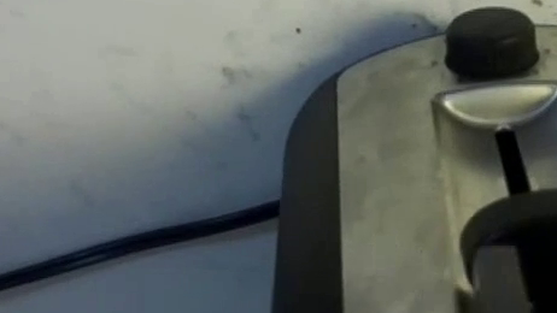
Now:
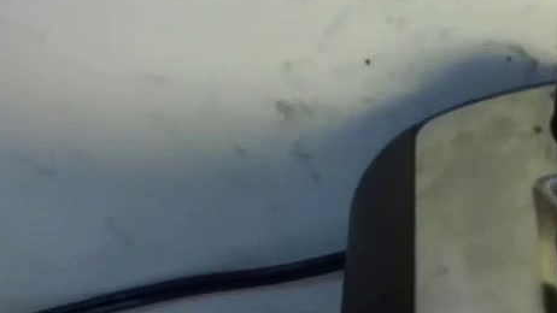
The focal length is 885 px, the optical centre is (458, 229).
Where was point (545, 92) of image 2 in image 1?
[440, 36]
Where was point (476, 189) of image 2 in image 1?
[389, 109]
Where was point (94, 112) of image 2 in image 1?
[64, 80]
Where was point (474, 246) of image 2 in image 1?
[388, 145]
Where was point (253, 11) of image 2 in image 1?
out of view
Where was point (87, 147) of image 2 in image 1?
[56, 113]
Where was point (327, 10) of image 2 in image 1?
out of view
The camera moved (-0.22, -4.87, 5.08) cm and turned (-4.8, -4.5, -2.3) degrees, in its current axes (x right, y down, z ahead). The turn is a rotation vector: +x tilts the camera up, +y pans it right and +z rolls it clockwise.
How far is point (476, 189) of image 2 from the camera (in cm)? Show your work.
Same point in image 1: (389, 109)
Lens distortion: small
Corrected for the turn = (389, 109) rotated by (4.8, 4.5, 2.3) degrees = (465, 32)
Shift in y = 32 − 189 = -157 px
Pixels from centre = 32 − 229 = -197 px
Depth = (focal length × move down − pixels from centre × move ahead) ÷ shift = (885 × (-4.87) − (-197) × 5.08) ÷ (-157) = (-4309.95 − (-1000.76)) ÷ (-157) = -3309.19 ÷ (-157) = 21.1 cm
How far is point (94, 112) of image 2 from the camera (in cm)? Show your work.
Same point in image 1: (64, 80)
Lens distortion: small
Corrected for the turn = (64, 80) rotated by (4.8, 4.5, 2.3) degrees = (146, -6)
Shift in y = -6 − 112 = -118 px
Pixels from centre = -6 − 229 = -235 px
Depth = (focal length × move down − pixels from centre × move ahead) ÷ shift = (885 × (-4.87) − (-235) × 5.08) ÷ (-118) = (-4309.95 − (-1193.8)) ÷ (-118) = -3116.15 ÷ (-118) = 26.4 cm
